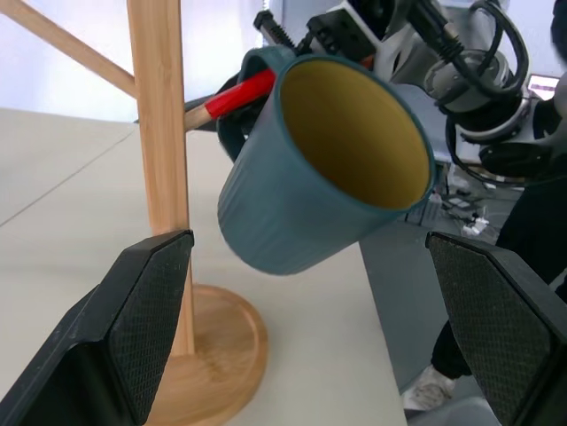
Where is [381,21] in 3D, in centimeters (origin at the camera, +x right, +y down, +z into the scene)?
(6.2, -12.2, 21.9)

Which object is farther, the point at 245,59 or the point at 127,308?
the point at 245,59

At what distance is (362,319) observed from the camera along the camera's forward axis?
12.34 inches

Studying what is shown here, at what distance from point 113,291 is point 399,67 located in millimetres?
250

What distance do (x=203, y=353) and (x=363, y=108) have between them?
199 mm

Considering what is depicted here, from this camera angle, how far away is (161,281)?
7.8cm

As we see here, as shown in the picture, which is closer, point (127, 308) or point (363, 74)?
point (127, 308)

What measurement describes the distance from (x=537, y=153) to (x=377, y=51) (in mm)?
195

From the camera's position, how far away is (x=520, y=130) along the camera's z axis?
310mm

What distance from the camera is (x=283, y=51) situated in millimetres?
177

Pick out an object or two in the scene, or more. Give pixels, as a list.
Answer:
- mug (318, 168)

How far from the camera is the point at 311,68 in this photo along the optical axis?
153 millimetres

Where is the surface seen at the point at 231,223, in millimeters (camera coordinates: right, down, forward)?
(-25, 4, 170)

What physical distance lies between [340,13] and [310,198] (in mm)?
144

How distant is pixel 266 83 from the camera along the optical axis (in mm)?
180

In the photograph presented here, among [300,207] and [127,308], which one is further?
[300,207]

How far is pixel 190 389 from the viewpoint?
22.8 centimetres

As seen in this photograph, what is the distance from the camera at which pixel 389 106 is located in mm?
169
